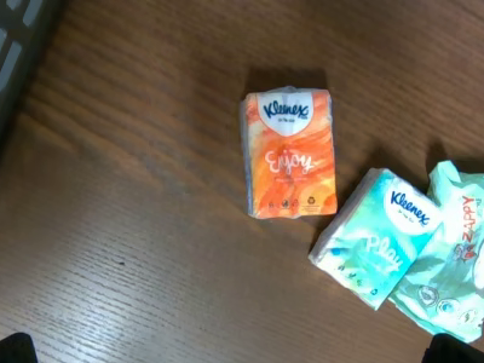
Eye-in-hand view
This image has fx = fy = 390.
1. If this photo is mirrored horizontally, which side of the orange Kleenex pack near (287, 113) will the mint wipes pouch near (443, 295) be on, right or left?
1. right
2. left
2
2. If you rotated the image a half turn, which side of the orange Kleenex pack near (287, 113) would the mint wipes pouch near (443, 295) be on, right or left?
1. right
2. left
2
